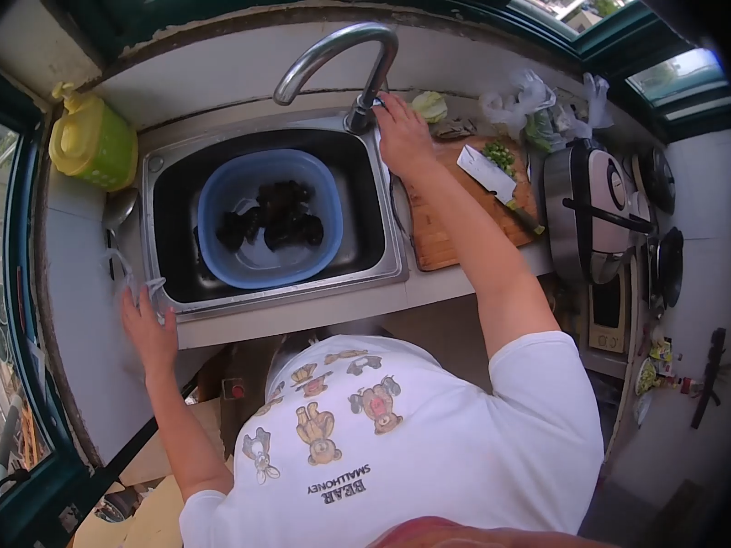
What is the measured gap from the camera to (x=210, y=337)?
1.512 ft

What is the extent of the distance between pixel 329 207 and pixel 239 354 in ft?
2.907

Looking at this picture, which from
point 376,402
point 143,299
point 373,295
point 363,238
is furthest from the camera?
point 363,238

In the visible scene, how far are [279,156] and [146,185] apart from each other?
0.321m

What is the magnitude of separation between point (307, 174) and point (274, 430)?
573mm

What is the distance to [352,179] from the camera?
0.698 meters

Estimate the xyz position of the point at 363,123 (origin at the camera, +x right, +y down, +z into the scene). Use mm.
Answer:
(0, -308, 517)

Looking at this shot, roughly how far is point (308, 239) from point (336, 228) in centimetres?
10.8

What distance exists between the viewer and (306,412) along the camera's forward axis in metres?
0.258

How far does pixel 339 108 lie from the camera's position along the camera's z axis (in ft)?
1.732

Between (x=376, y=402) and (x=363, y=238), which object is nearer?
(x=376, y=402)

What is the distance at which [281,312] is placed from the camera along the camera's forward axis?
0.498 meters

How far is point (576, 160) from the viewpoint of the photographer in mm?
478

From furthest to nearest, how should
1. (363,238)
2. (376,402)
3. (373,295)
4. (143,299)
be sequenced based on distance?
(363,238), (373,295), (143,299), (376,402)

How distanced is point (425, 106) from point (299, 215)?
1.306 ft

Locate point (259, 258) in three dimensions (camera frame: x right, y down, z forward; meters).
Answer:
(-0.256, -0.039, 0.648)

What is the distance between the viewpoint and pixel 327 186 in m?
0.614

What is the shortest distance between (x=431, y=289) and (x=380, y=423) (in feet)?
1.192

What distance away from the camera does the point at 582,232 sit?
486 mm

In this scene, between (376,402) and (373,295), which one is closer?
(376,402)

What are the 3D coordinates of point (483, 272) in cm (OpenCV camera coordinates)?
(15.6, -0.3, 34.8)

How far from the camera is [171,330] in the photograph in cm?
36.1
